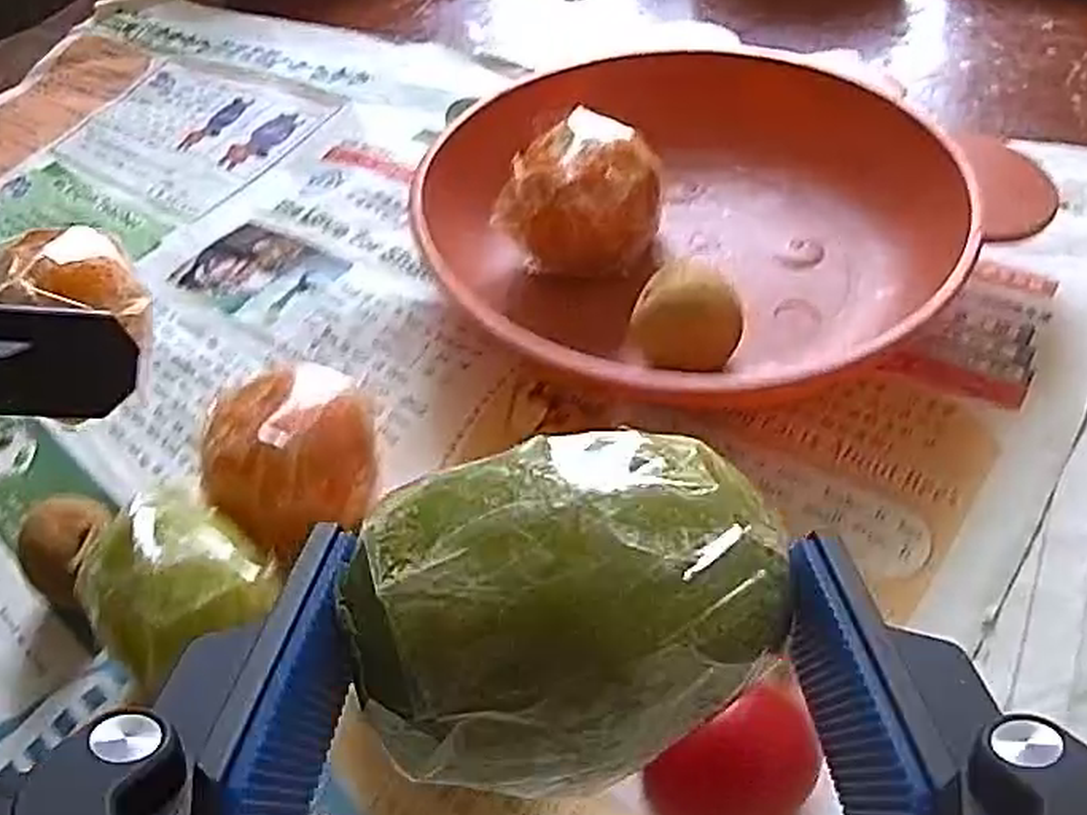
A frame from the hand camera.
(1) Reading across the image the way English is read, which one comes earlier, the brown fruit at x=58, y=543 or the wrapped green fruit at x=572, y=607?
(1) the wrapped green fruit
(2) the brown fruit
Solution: (2)
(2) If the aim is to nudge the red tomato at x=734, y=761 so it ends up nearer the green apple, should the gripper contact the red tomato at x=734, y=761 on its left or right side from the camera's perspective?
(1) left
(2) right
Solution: (2)
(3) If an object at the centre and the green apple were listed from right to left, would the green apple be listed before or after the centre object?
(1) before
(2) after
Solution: (2)
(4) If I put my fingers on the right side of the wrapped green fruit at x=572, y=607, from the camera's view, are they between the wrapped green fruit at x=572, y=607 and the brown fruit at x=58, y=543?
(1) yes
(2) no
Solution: (2)
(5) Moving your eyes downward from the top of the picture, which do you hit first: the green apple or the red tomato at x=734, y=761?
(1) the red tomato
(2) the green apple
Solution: (2)
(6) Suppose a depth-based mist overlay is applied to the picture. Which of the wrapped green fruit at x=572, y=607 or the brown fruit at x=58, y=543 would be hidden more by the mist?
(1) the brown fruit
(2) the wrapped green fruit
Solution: (1)
